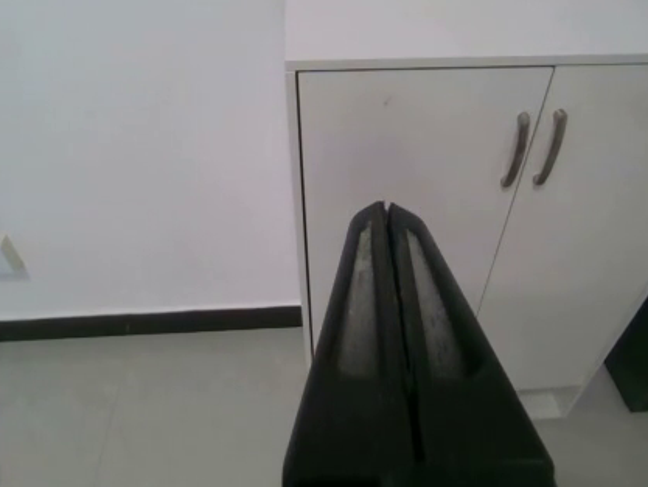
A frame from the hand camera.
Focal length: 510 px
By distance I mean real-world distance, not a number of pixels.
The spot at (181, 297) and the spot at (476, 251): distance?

794 mm.

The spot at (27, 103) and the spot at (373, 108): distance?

658 mm.

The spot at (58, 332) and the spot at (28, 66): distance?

733 mm.

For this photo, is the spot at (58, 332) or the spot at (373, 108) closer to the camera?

The spot at (373, 108).

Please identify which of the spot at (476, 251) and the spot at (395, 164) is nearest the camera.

The spot at (395, 164).

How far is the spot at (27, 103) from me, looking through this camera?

881 mm.

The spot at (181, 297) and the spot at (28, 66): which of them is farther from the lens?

The spot at (181, 297).

